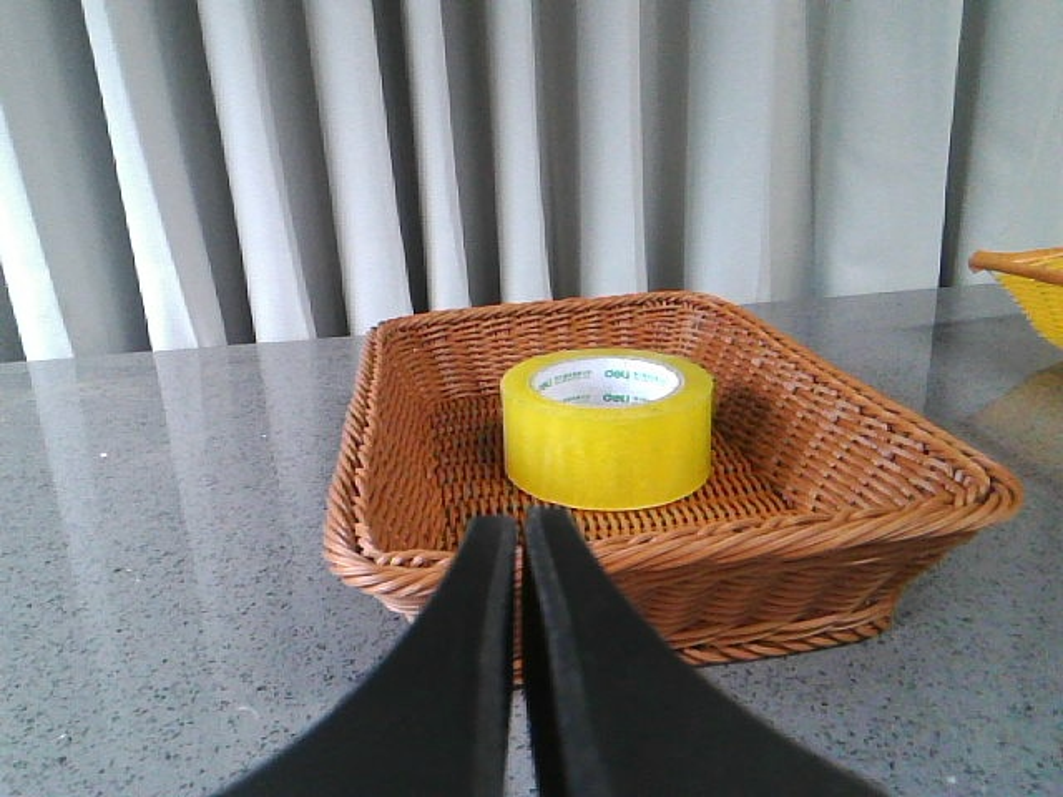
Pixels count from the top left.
how far is the tape from the camera along each axis (x right, y down, z forward)? give three numbers in inches.
=> (1.4, 1.2, 14.9)
